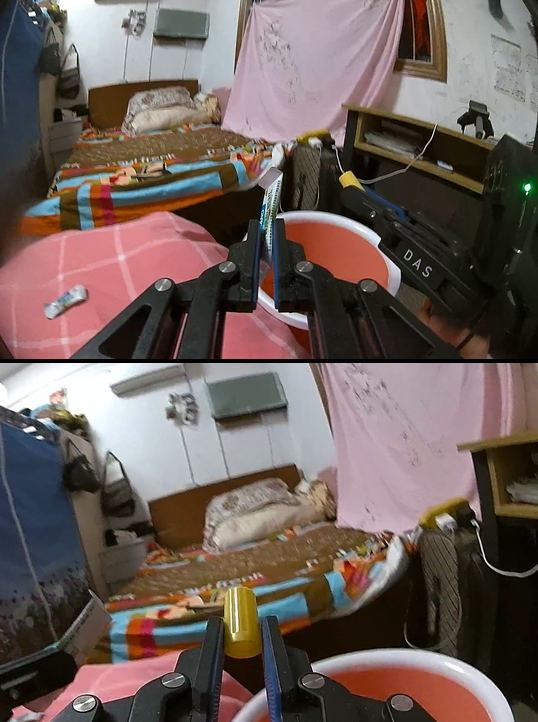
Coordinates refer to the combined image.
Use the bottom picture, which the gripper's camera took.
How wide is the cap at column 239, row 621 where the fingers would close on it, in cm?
1.5 cm
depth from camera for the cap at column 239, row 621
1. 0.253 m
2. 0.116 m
2
